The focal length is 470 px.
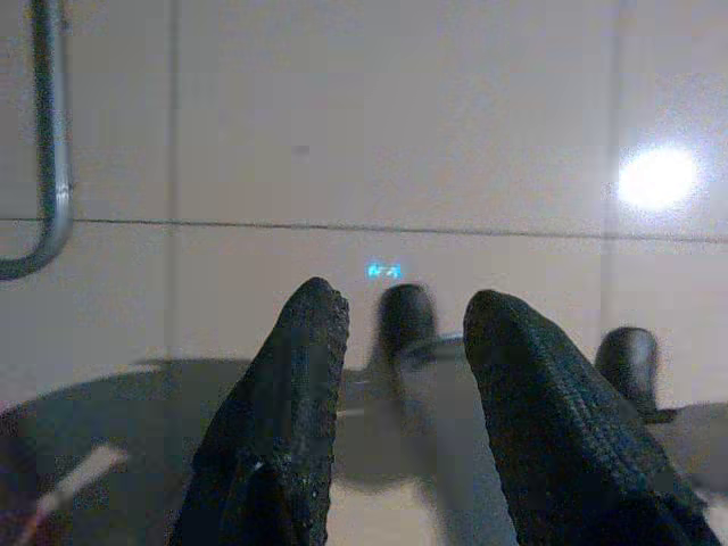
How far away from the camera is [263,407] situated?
6.6 centimetres

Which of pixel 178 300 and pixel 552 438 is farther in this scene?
pixel 178 300

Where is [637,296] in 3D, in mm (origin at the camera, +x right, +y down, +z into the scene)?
(367, 31, 610)

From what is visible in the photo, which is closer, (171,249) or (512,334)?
(512,334)

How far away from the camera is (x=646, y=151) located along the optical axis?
606 mm

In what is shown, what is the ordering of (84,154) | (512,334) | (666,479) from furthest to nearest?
1. (84,154)
2. (512,334)
3. (666,479)

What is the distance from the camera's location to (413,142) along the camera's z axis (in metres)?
0.587

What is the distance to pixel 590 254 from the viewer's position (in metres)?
0.606

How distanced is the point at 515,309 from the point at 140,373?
619 mm

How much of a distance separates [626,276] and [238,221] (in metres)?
0.519

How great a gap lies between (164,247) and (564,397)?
58.7 centimetres

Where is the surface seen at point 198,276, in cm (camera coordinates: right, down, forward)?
(-21.4, 0.5, 58.2)

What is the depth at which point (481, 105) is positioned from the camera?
1.931ft

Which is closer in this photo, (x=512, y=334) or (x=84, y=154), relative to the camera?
(x=512, y=334)

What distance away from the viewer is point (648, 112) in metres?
0.605

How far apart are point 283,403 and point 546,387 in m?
0.040

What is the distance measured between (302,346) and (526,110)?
1.984 feet

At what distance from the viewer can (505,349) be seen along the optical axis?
0.271 ft

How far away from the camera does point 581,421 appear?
6.3cm

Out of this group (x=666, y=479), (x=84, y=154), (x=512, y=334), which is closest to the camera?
(x=666, y=479)

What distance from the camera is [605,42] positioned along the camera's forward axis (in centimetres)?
59.6

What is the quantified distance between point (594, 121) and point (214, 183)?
505 millimetres

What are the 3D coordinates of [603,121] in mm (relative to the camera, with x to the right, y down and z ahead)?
(316, -203, 601)
